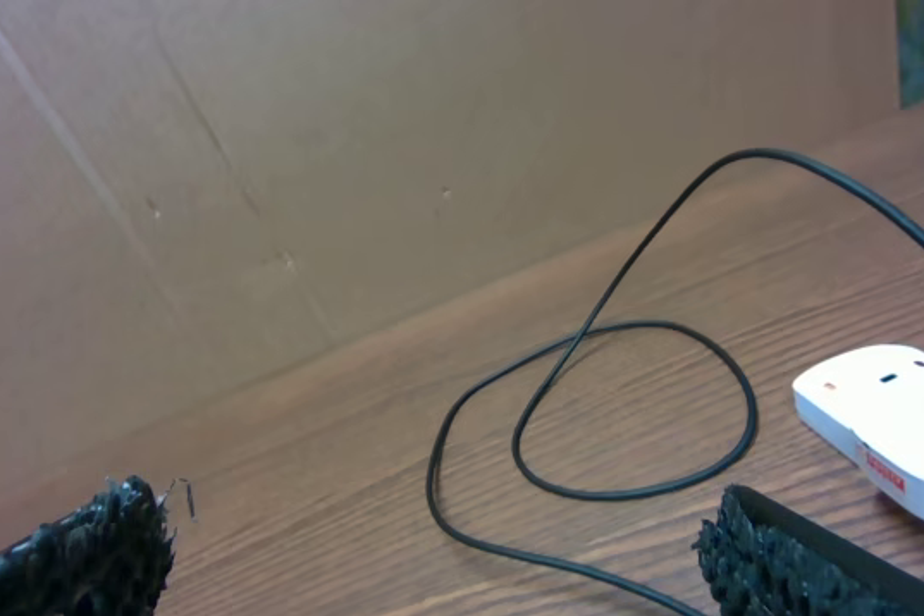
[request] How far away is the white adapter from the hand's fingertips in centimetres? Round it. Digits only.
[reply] 22
